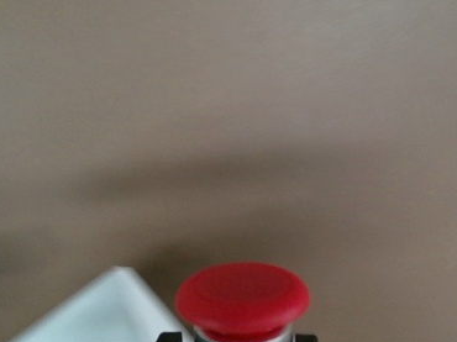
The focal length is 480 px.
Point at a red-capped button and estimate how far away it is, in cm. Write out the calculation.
Pixel: (242, 304)
Endpoints: (176, 303), (308, 303)
Apparent size = 308 - 176 = 132 px
Real size: about 3.8 cm
Distance = focal length * real size / apparent size = 480 * 3.8 / 132 = 13.8 cm
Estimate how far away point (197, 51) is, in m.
0.416
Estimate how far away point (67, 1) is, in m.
0.408
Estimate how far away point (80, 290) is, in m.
0.465
